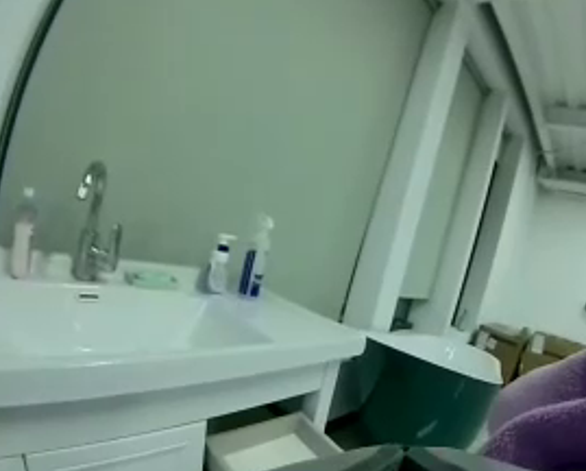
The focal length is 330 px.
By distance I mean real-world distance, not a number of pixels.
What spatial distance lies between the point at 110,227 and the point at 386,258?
125.5 cm

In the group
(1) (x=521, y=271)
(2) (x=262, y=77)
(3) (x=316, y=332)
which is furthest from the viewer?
(1) (x=521, y=271)

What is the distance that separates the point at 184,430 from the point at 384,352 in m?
0.883

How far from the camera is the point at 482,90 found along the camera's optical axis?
2.356 metres

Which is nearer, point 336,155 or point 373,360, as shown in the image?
point 373,360

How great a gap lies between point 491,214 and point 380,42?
223.6 cm

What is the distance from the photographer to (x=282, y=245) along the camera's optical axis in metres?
1.439

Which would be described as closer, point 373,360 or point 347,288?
point 373,360

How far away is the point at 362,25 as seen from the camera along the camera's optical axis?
143.0 cm

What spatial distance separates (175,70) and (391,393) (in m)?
1.396

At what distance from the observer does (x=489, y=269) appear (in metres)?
2.858

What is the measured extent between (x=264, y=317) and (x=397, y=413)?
0.828m

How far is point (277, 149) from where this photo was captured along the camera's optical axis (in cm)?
132.1

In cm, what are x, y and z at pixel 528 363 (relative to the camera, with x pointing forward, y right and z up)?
(228.3, 205.9, -112.8)

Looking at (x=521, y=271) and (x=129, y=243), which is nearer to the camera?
(x=129, y=243)

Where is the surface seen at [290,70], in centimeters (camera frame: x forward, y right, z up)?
(127.0, -3.1, 63.6)

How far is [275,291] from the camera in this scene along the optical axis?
146.5cm

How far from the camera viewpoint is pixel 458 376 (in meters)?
1.010

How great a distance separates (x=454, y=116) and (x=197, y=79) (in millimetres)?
1831

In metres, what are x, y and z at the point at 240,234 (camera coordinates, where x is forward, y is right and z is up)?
(1.294, -0.197, 0.005)

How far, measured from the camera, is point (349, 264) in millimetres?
1764

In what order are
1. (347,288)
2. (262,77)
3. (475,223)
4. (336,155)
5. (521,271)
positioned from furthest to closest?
(521,271), (475,223), (347,288), (336,155), (262,77)

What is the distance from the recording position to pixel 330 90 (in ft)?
4.645
